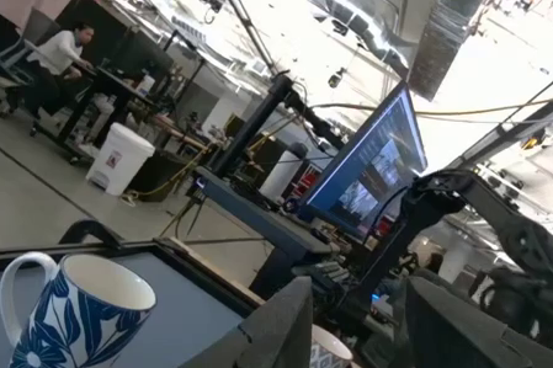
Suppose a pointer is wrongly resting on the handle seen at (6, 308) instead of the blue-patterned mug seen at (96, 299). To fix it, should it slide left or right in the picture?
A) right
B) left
A
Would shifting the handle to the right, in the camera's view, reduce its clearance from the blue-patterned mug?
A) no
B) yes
B
